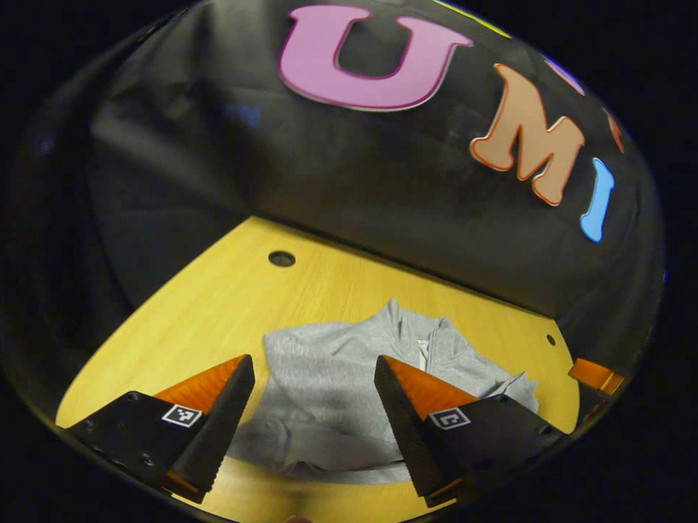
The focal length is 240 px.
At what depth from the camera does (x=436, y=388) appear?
0.096 metres

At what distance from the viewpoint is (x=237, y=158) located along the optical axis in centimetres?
34.6

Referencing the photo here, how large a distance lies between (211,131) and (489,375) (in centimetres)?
68.0

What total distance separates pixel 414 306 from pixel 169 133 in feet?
2.031

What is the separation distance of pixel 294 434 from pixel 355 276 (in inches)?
13.53

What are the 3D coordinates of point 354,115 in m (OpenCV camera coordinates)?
(0.018, -0.257, 0.295)

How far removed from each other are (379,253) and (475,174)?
0.930 ft

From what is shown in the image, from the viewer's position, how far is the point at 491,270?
0.474 metres

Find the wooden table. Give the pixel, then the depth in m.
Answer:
(217,312), 0.288 m

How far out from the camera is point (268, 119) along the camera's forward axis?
0.975 ft

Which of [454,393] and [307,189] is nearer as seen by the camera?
[454,393]

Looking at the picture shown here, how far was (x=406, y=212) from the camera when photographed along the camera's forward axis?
1.374ft

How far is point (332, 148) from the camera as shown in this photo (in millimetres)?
337

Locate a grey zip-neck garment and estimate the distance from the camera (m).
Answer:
(326,385), 0.218 m

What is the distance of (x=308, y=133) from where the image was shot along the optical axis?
1.046ft

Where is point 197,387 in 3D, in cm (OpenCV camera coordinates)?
(-7.2, 7.1, 8.0)

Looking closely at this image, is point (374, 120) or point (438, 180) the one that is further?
point (438, 180)

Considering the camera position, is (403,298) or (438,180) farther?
(403,298)

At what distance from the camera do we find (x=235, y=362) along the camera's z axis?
4.62 inches
